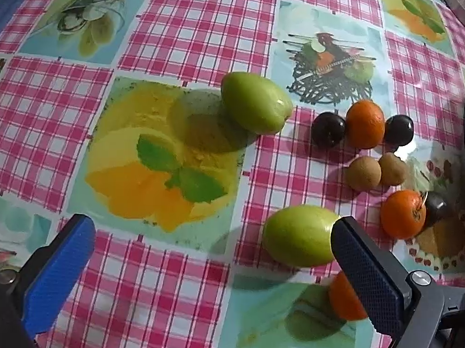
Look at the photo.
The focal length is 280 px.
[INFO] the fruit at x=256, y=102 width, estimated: 5 cm
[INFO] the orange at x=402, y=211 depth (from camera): 16 cm
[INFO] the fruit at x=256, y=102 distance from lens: 18 cm
